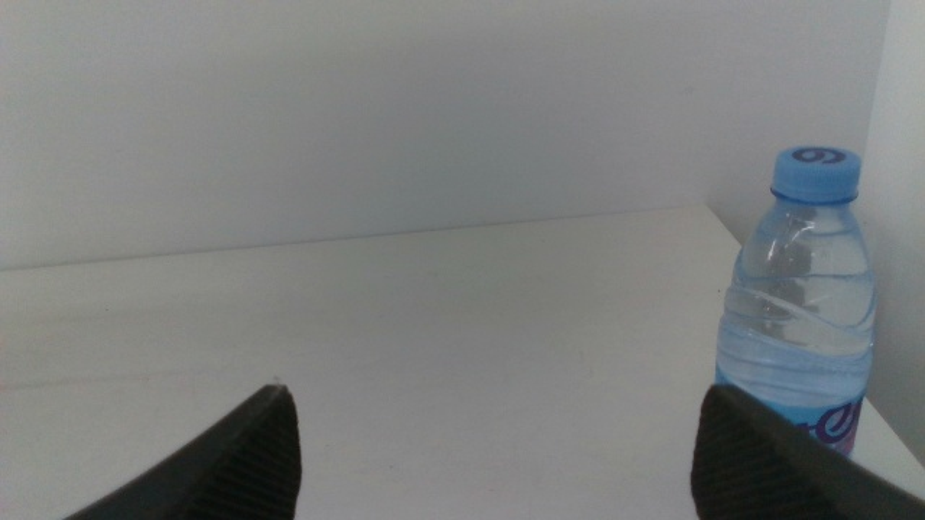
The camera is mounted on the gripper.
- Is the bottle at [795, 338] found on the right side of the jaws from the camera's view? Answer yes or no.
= Yes
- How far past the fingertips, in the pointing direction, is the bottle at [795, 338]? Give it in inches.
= 5.6
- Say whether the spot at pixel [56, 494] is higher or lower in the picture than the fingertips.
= Lower
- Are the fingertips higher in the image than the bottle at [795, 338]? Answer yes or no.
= No
